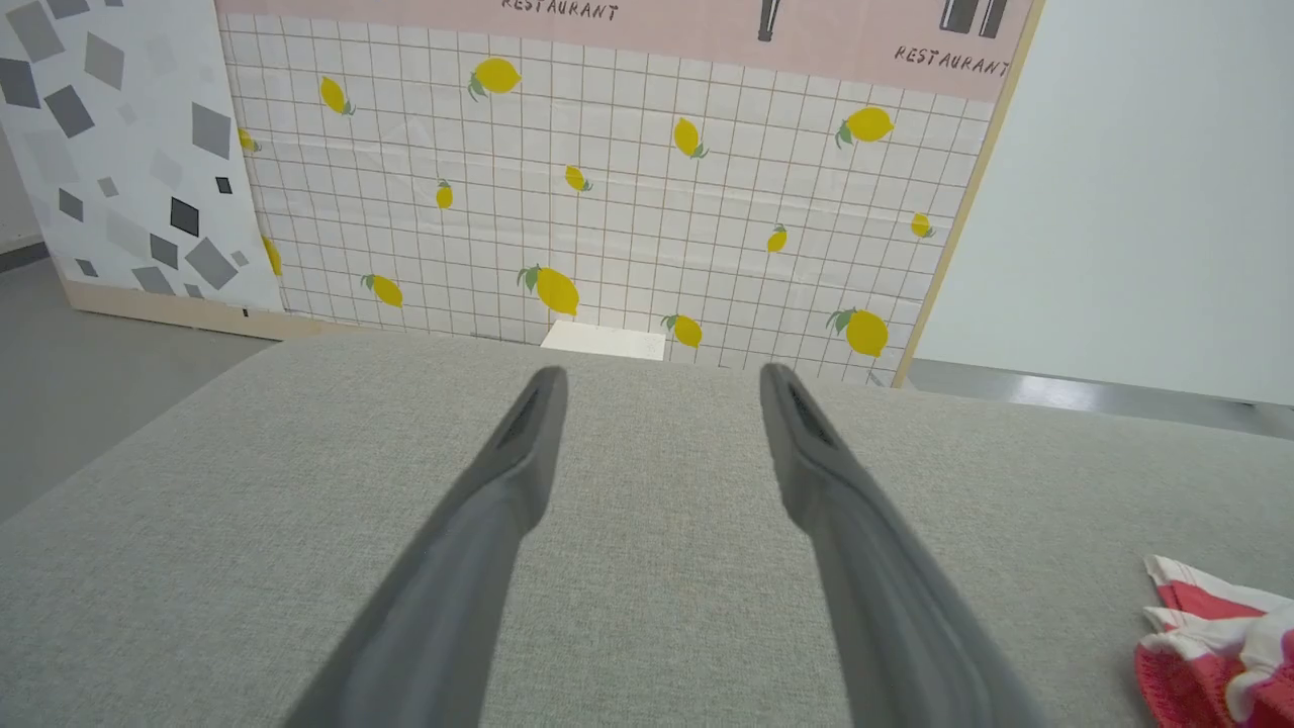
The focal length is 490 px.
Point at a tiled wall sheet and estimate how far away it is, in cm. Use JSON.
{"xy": [514, 183], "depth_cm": 83.5}
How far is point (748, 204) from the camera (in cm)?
82.3
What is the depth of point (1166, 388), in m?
1.11
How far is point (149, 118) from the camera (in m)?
0.82
